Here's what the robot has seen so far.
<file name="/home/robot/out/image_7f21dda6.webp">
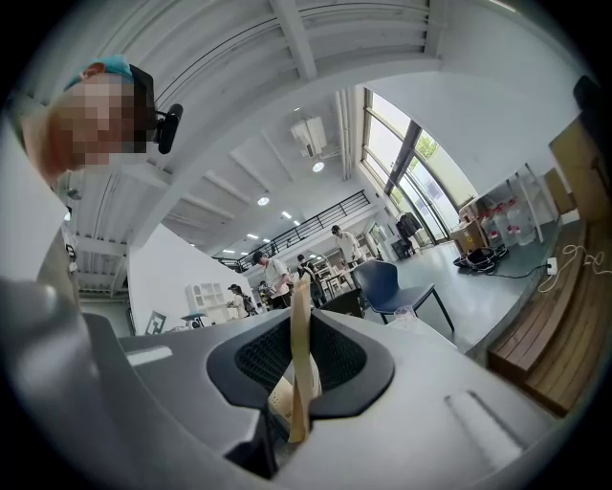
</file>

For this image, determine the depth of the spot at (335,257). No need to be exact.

7.7 metres

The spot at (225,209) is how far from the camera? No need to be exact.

7.0 metres

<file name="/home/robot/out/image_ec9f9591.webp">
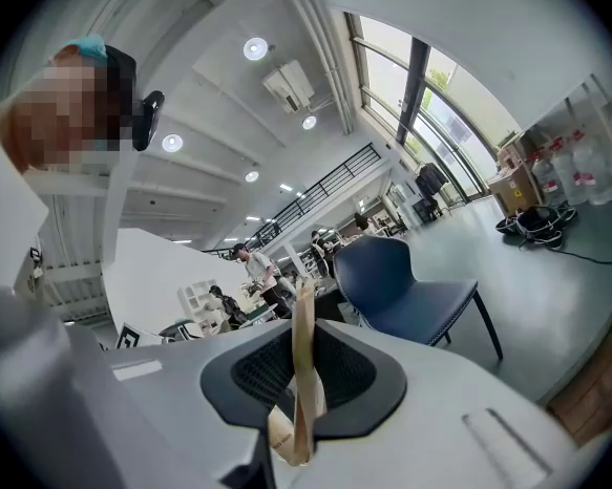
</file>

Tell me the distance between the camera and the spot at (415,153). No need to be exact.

3.7 metres

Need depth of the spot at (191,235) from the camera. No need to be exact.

7.9 metres

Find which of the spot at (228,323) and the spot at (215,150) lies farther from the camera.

the spot at (215,150)

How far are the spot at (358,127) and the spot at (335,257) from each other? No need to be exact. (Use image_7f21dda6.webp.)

6.0 metres

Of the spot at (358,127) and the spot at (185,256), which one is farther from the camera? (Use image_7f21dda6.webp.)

the spot at (358,127)

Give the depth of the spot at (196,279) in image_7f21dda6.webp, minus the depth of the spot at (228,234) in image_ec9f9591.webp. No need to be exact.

-5.2 metres

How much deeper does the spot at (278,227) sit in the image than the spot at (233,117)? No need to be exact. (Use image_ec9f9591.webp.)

3.3 metres

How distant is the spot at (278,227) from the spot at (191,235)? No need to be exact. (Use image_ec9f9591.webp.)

5.3 metres

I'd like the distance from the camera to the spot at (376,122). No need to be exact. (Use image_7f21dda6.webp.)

3.3 metres

